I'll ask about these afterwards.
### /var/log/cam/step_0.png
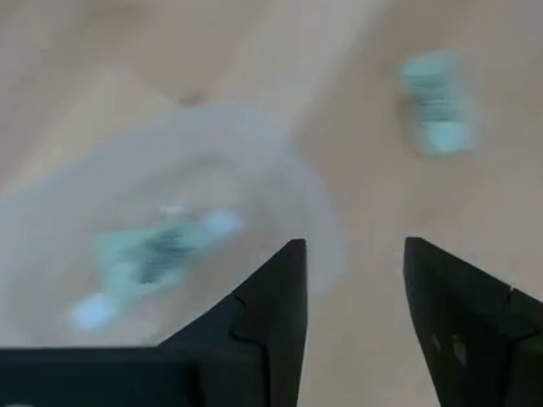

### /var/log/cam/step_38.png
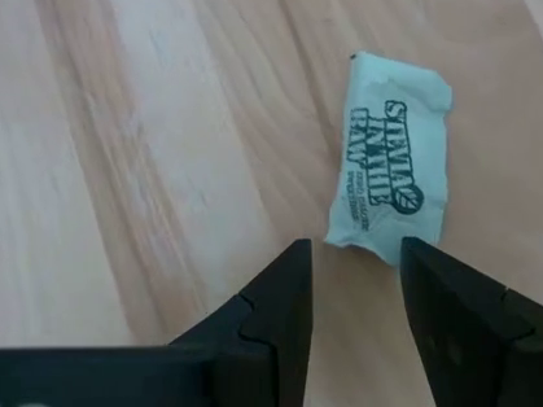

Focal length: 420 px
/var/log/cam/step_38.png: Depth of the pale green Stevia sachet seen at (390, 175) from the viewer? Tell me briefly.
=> 119 mm.
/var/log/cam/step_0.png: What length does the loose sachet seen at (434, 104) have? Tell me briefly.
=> Approximately 62 mm.
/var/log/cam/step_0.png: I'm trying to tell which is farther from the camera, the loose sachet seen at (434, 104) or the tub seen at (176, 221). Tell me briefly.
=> The loose sachet, by depth.
